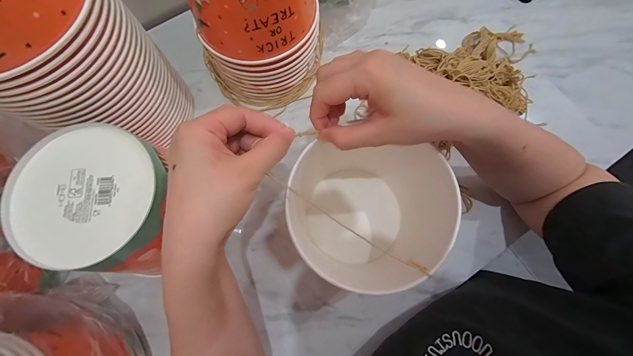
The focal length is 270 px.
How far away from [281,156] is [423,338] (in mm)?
239

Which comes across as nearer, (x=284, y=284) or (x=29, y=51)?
(x=29, y=51)

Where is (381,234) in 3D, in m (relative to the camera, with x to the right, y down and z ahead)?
(0.088, 0.077, 0.374)

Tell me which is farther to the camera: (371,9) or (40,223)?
(371,9)

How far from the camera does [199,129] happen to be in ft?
0.64

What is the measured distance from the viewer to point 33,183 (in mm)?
250

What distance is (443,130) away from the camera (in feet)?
0.72

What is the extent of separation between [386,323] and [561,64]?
0.49 m

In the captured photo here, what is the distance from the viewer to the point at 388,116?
0.22 m

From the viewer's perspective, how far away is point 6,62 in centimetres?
20.8

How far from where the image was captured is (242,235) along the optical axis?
37.8cm

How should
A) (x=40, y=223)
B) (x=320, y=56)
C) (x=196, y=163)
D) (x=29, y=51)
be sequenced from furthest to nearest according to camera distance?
(x=320, y=56) → (x=40, y=223) → (x=29, y=51) → (x=196, y=163)

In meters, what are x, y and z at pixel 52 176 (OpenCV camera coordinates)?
(-0.244, -0.001, 0.253)

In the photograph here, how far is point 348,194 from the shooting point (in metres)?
0.39

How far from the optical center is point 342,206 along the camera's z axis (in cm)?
38.0

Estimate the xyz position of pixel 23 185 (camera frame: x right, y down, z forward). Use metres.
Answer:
(-0.265, 0.007, 0.248)

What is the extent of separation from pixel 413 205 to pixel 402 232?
1.59 inches

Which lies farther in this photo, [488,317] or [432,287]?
[432,287]

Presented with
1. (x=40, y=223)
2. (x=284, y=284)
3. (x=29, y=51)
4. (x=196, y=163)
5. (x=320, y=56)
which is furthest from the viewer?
(x=320, y=56)

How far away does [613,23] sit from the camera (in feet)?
1.54

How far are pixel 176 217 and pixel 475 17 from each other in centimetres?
55.6

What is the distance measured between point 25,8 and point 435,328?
44.2 cm

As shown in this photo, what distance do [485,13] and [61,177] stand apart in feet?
2.10
